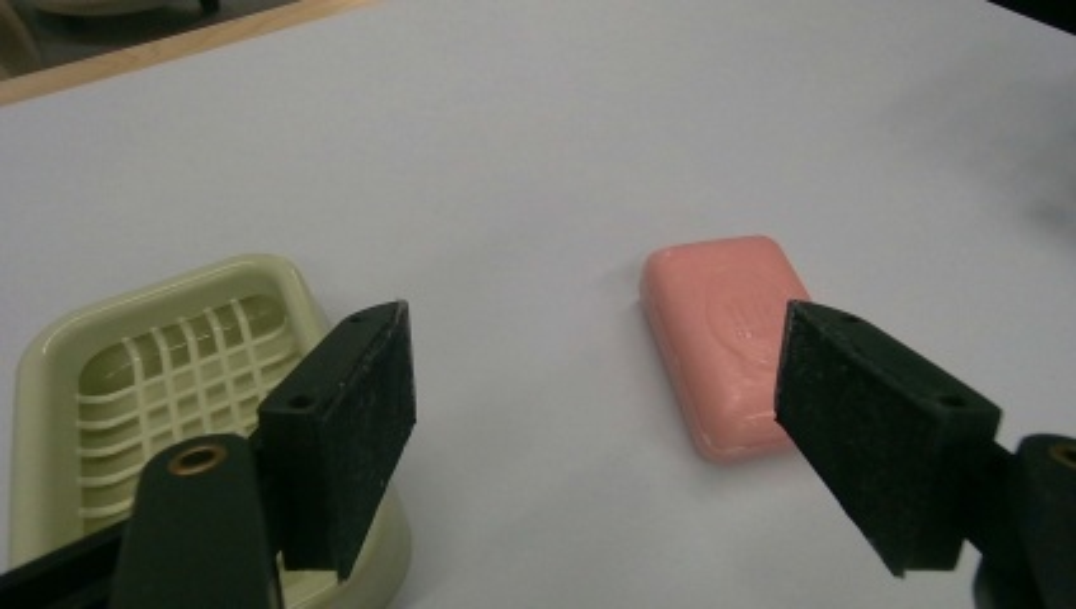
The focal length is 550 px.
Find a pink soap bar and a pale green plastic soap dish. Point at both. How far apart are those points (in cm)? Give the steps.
Pink soap bar: at (719, 288), depth ≈ 19.2 cm
Pale green plastic soap dish: at (150, 371), depth ≈ 18.3 cm
Gap across the image ≈ 19.5 cm
Depth gap = 19.2 - 18.3 = 0.9 cm
Distance = √(gap across the image² + depth gap²) = √(19.5² + 0.9²) = 19.5 cm
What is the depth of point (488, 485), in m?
0.18
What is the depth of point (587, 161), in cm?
27.3
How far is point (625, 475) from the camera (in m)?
0.18
